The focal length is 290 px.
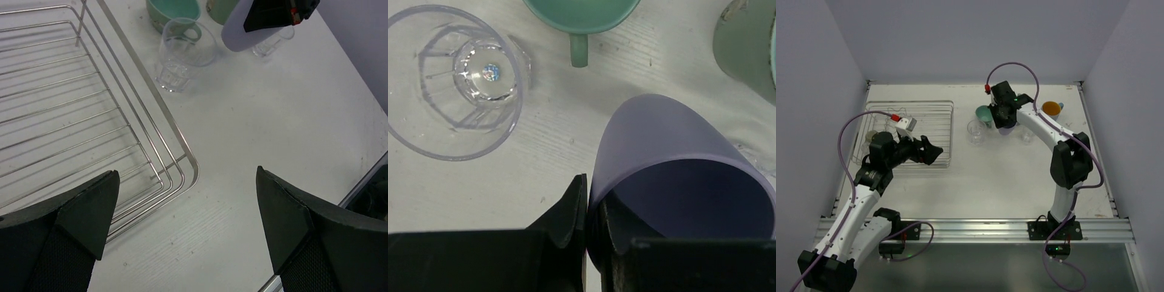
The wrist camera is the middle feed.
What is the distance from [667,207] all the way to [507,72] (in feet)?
0.534

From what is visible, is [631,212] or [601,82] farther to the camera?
[601,82]

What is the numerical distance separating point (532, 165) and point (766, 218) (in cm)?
19.5

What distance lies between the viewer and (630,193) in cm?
16.3

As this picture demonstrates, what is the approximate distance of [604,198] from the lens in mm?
105

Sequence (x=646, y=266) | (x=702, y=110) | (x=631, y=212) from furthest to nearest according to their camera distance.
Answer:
(x=702, y=110) > (x=631, y=212) > (x=646, y=266)

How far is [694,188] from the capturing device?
0.523 feet

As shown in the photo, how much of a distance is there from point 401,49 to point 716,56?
22.1 centimetres

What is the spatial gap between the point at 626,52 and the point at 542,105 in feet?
0.270

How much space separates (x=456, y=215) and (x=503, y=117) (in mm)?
110

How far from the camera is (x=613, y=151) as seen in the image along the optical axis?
0.125m

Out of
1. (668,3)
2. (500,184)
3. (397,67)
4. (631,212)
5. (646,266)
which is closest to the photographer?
(646,266)

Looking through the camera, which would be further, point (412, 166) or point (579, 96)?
point (412, 166)

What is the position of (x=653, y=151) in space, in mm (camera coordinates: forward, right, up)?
(103, 25, -2)

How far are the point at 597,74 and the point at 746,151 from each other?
15.5cm

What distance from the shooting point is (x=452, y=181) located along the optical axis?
274mm

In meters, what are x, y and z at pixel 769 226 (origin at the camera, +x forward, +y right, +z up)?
(0.112, 0.074, -0.032)

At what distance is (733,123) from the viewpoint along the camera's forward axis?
0.253 metres

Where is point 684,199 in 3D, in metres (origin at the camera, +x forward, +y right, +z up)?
(0.160, 0.057, -0.030)

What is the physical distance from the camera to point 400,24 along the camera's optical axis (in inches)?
5.86

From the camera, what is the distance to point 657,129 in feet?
0.396

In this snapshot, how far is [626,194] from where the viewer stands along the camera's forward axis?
0.162 metres

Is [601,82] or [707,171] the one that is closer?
[707,171]
